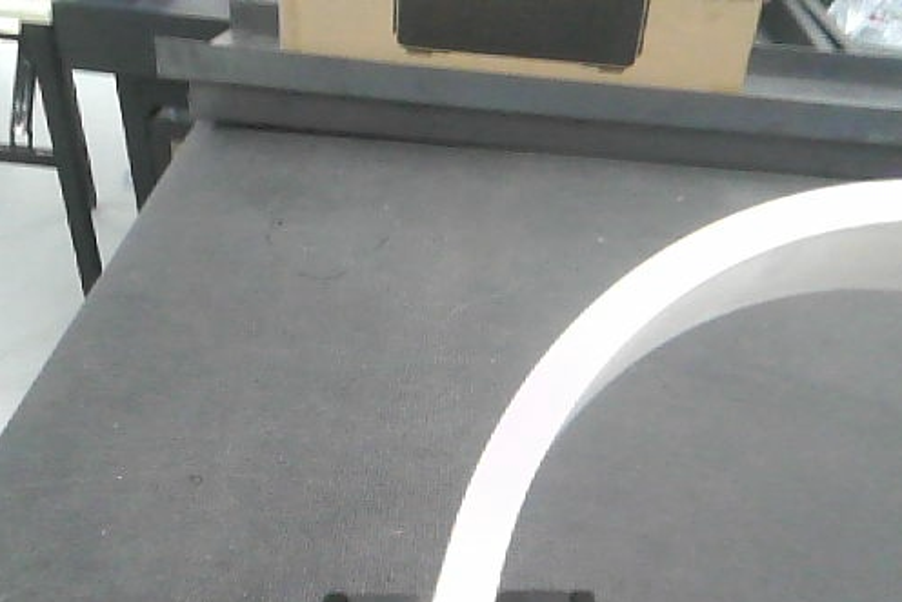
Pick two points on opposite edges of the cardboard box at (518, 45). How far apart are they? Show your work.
True span ≈ 45.9 cm
Endpoints: (280, 45), (751, 45)
Span in pixels = 751 − 280 = 471 px
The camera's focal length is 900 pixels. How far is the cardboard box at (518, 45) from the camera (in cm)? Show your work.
Depth = focal length × true span / span in pixels = 900 × 45.9 / 471 = 87.7 cm
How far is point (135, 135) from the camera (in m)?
1.451
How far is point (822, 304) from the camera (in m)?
0.748
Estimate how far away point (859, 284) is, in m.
0.167
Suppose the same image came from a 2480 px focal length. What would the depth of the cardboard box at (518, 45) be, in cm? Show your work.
Depth = focal length × true span / span in pixels = 2480 × 45.9 / 471 = 241.7 cm
